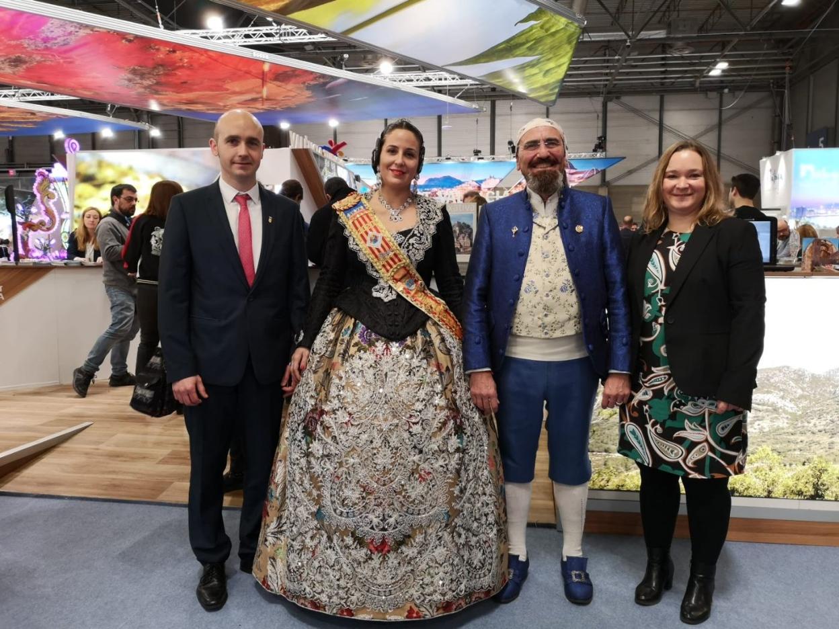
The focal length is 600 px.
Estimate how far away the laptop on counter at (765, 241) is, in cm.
280.5
